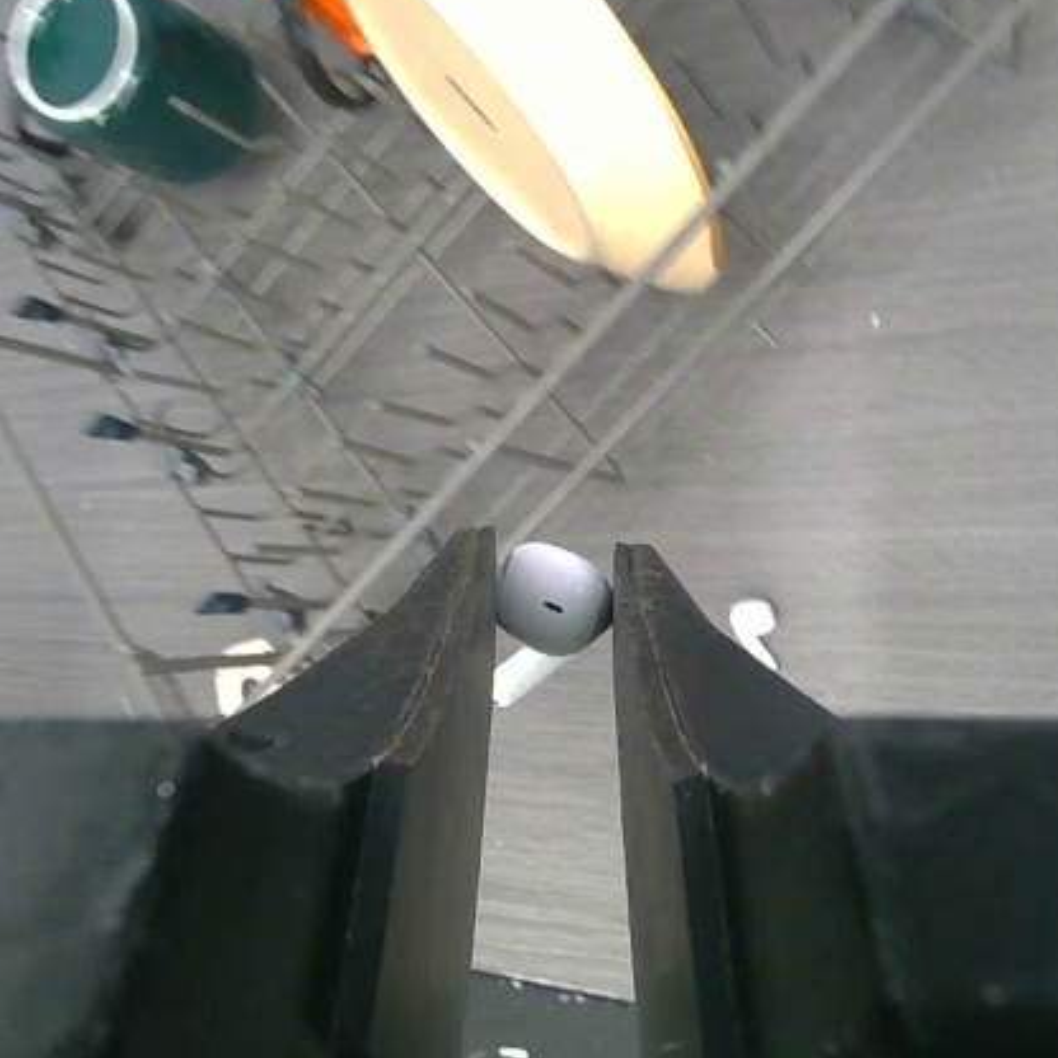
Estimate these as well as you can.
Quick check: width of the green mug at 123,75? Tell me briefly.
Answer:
0.084 m
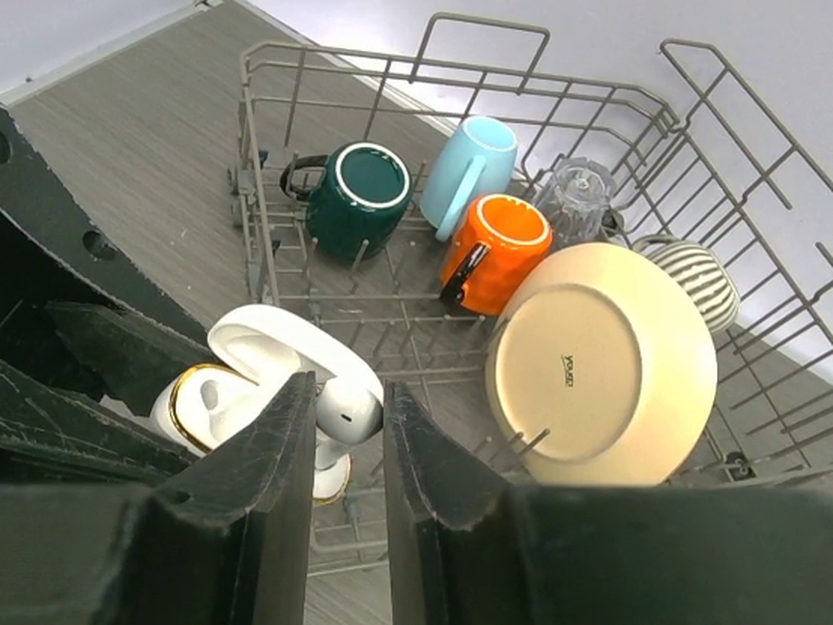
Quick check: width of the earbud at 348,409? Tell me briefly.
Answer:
0.017 m
